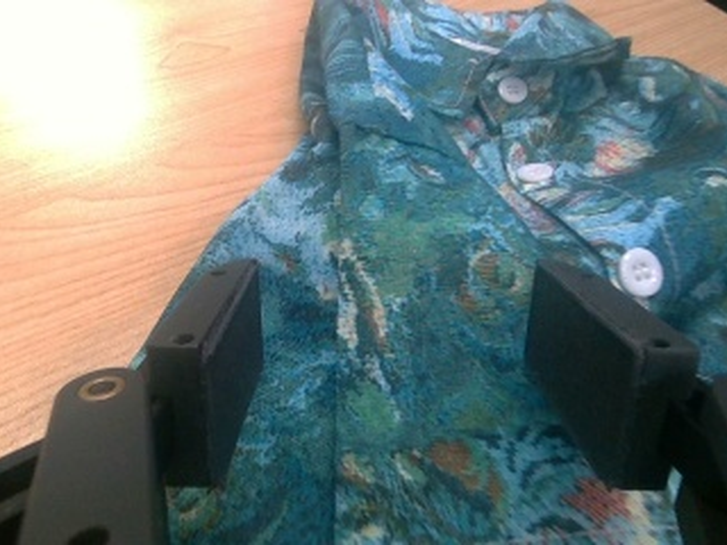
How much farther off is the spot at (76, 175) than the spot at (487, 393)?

about 0.065 m

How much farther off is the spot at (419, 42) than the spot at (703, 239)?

about 0.068 m

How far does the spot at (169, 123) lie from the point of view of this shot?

about 0.181 m

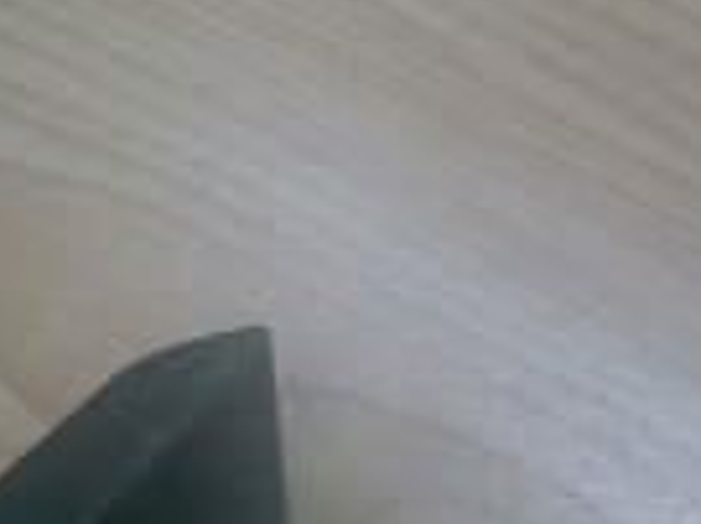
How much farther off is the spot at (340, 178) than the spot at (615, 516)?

about 0.027 m

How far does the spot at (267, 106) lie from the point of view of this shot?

about 0.134 m

